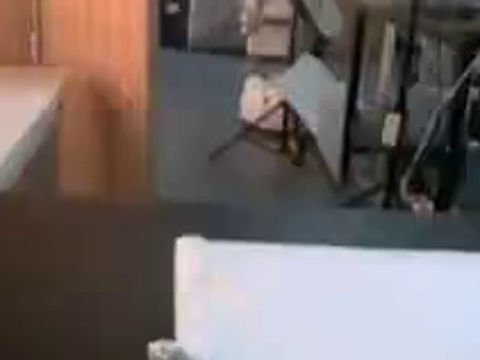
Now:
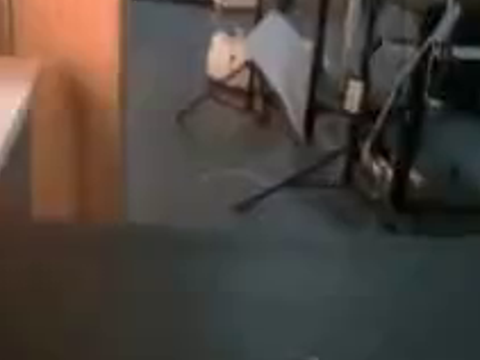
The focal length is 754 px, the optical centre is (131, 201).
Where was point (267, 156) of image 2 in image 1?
[302, 194]
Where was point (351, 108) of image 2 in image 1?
[388, 141]
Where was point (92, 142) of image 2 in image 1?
[120, 150]
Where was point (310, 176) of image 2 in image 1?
hidden
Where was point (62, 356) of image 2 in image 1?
[76, 312]
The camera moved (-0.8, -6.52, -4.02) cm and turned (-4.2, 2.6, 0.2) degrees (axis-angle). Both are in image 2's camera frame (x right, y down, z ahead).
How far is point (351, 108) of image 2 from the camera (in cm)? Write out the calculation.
Same point in image 1: (388, 141)
Lens distortion: small
With the camera's turn undone = (388, 141) rotated by (4.2, -2.6, -0.2) degrees = (352, 85)
Parallax in y = 85 - 108 = -23 px
Pixels from centre = 85 - 201 = -116 px
Depth = (focal length × move down - pixels from centre × move ahead) / parallax = (754 × (-6.52) - (-116) × (-4.02)) / (-23) = (-4916.08 - 466.32) / (-23) = -5382.4 / (-23) = 234.0 cm
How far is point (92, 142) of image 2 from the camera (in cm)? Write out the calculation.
Same point in image 1: (120, 150)
Lens distortion: small
With the camera's turn undone = (120, 150) rotated by (4.2, -2.6, -0.2) degrees = (85, 94)
Parallax in y = 94 - 142 = -48 px
Pixels from centre = 94 - 201 = -107 px
Depth = (focal length × move down - pixels from centre × move ahead) / parallax = (754 × (-6.52) - (-107) × (-4.02)) / (-48) = (-4916.08 - 430.14) / (-48) = -5346.22 / (-48) = 111.4 cm
